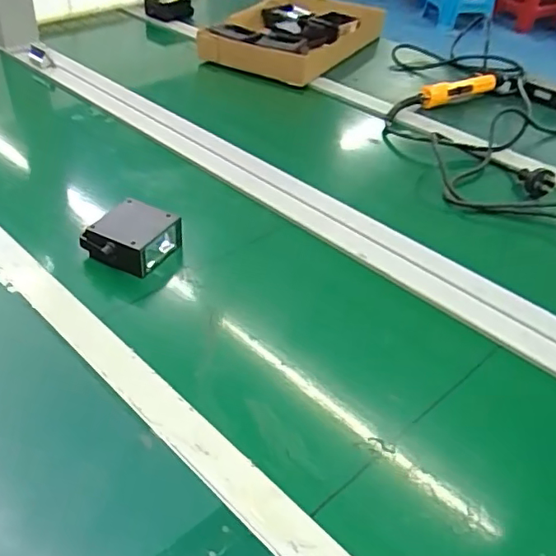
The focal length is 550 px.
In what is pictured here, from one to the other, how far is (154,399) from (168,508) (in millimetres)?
110

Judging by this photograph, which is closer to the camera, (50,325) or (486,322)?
(50,325)

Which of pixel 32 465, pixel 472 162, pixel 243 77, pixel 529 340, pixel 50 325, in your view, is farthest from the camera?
pixel 243 77

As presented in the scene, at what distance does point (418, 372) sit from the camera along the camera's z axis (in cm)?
55.8

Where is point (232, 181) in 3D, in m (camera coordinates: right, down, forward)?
(-0.068, -0.138, 0.817)

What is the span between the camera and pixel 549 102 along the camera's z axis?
112.1 cm

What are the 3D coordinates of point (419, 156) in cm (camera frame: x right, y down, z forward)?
(23.1, -19.9, 97.4)

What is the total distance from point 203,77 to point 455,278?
809 millimetres

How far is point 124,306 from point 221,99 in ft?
2.537

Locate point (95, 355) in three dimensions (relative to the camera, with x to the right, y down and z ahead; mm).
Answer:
(-181, 76, 528)

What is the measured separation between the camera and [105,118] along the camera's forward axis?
0.964 meters

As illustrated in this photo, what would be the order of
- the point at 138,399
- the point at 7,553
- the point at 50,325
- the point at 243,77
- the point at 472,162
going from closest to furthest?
the point at 7,553
the point at 138,399
the point at 50,325
the point at 472,162
the point at 243,77

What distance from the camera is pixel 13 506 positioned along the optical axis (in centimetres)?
41.6

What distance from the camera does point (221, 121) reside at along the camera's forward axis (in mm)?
1311

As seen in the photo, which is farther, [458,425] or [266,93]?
[266,93]

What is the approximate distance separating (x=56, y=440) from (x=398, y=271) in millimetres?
426

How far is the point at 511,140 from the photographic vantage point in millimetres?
1002

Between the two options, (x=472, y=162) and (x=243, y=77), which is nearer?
(x=472, y=162)

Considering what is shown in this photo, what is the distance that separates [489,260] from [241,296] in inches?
16.17

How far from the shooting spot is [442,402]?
533 millimetres

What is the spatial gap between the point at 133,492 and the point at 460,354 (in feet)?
1.148

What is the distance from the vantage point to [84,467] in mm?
440

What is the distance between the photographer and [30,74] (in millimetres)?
1129
